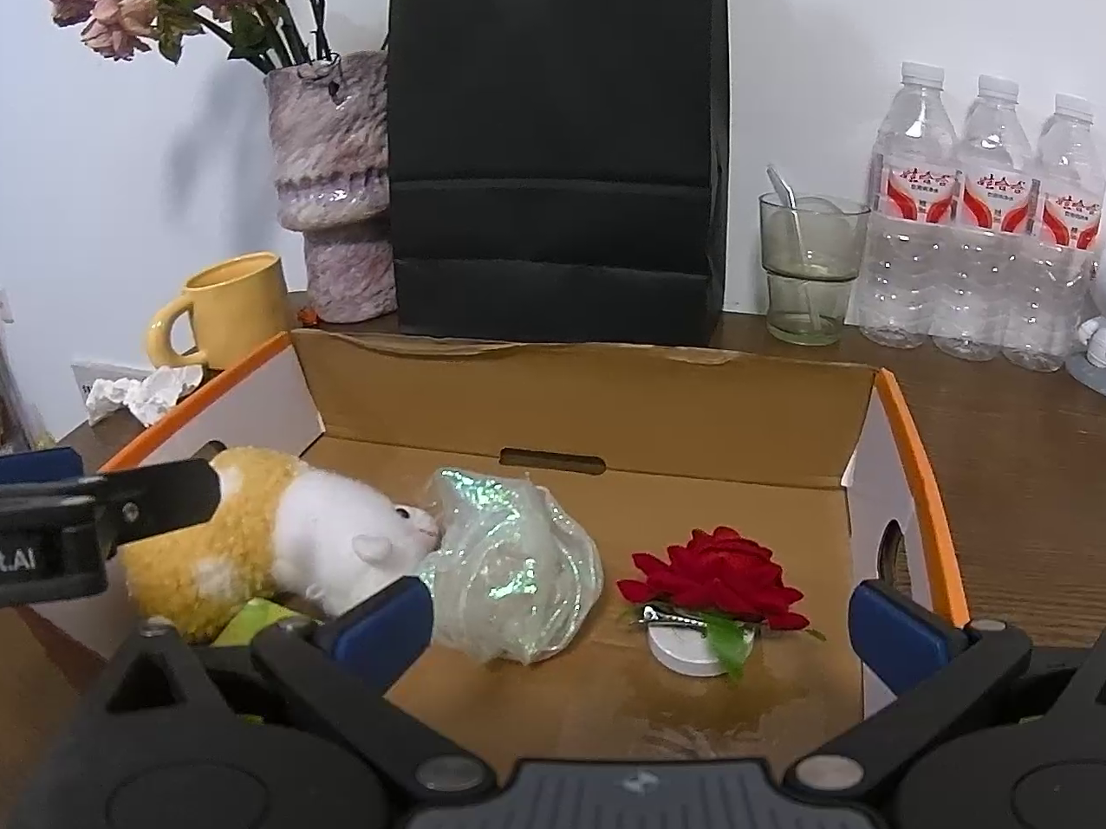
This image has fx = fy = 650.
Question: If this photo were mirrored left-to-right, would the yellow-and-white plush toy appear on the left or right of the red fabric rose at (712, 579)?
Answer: right

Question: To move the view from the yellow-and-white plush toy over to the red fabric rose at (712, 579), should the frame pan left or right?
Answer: right

